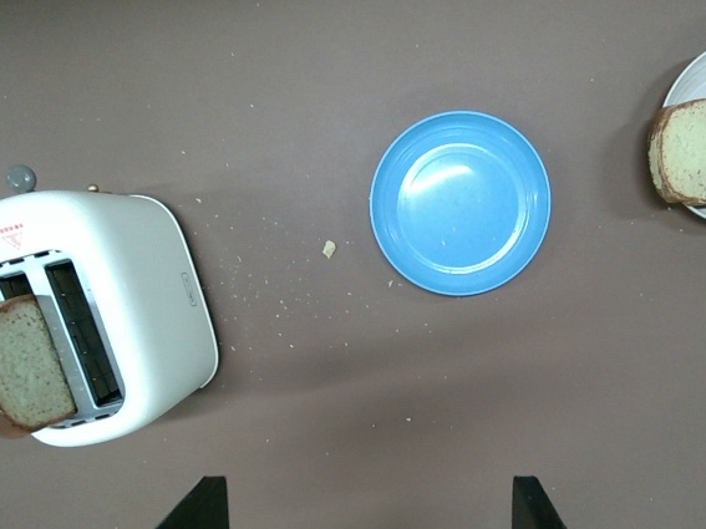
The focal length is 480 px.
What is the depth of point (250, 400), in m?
0.58
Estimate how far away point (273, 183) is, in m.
0.54
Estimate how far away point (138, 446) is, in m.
0.59
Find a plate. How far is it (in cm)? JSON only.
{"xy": [461, 189], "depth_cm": 53.7}
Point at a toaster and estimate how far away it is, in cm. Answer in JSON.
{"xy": [103, 258], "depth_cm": 40.1}
